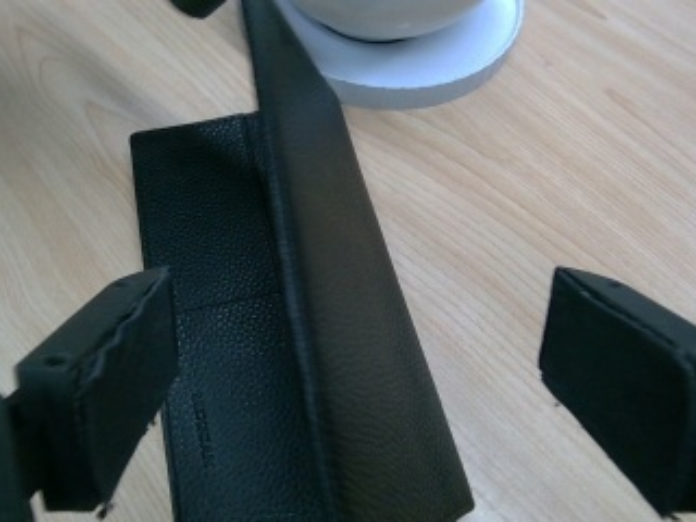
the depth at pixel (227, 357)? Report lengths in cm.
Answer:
17.3 cm
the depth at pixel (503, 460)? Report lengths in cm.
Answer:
18.3 cm
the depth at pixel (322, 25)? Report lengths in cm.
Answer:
25.8 cm
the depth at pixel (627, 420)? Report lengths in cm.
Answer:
7.9 cm
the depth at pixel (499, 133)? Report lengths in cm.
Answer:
25.4 cm
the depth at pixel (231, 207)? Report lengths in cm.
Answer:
19.9 cm
